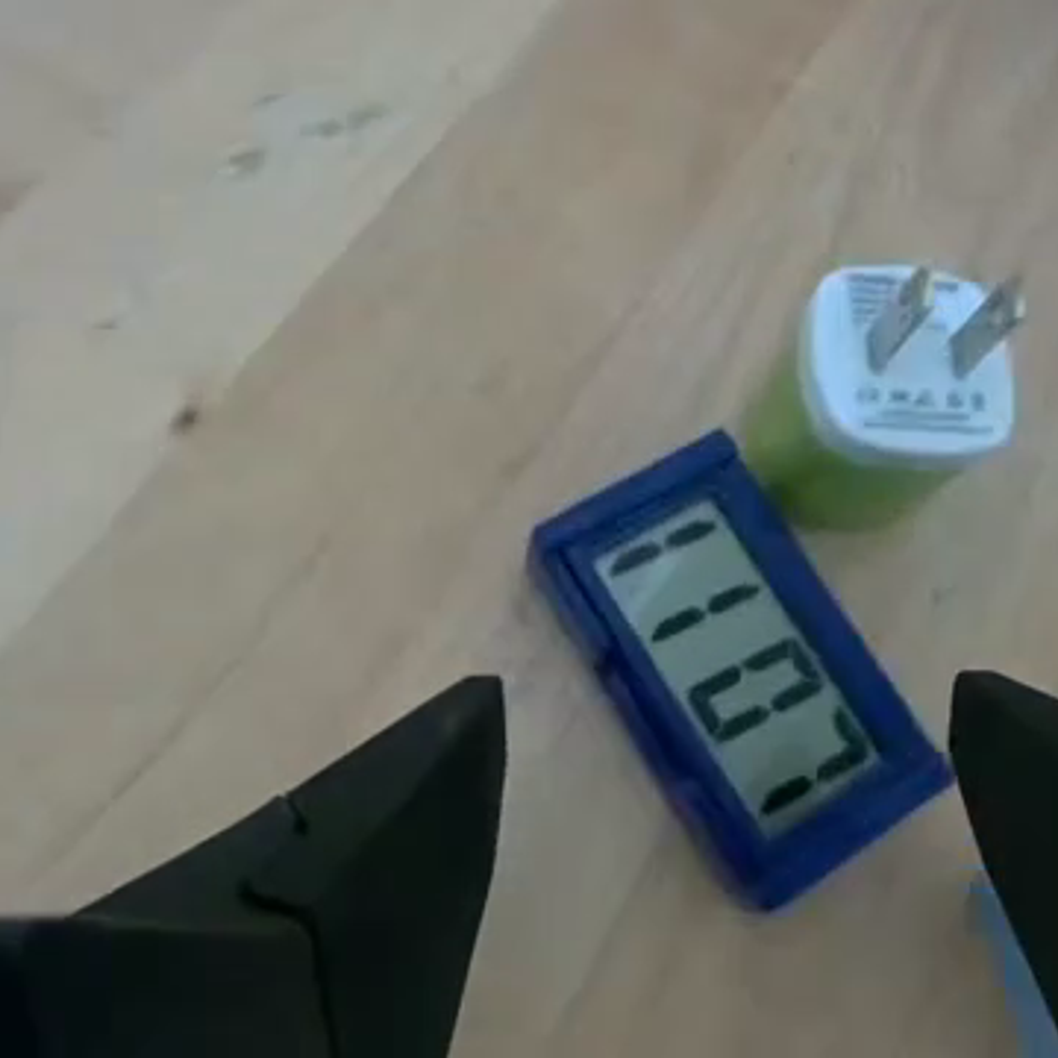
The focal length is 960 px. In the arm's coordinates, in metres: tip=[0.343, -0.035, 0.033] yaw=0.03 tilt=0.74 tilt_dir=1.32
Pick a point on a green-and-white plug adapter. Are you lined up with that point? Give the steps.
Green-and-white plug adapter: pixel (894, 398)
Going straight down, the gripper lands at: (669, 737)
Error right in the image ~ 0.026 m
Error up in the image ~ 0.043 m
Image right, in the arm's axes = (cos(yaw), sin(yaw)) = (cos(0.03), sin(0.03)) = (1.000, 0.030)
Image up, in the arm's axes = (-sin(yaw), cos(yaw)) = (-0.030, 1.000)
Move = error right * image right + error up * image up = 0.026 * (1.000, 0.030) + 0.043 * (-0.030, 1.000) = (0.025, 0.044) m
New position = tip + move = (0.343, -0.035) + (0.025, 0.044) = (0.368, 0.009) m
Distance to move = sqrt(0.025**2 + 0.044**2) = 0.051 m
Lined up (within 0.02 m)? 0.051 >= 0.02, so no
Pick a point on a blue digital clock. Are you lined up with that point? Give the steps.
Blue digital clock: pixel (739, 668)
Going straight down, the gripper lands at: (669, 737)
Error right in the image ~ 0.010 m
Error up in the image ~ 0.010 m
Image right, in the arm's axes = (cos(yaw), sin(yaw)) = (cos(0.03), sin(0.03)) = (1.000, 0.030)
Image up, in the arm's axes = (-sin(yaw), cos(yaw)) = (-0.030, 1.000)
Move = error right * image right + error up * image up = 0.010 * (1.000, 0.030) + 0.010 * (-0.030, 1.000) = (0.010, 0.010) m
New position = tip + move = (0.343, -0.035) + (0.010, 0.010) = (0.353, -0.025) m
Distance to move = sqrt(0.010**2 + 0.010**2) = 0.014 m
Lined up (within 0.02 m)? 0.014 < 0.02, so yes
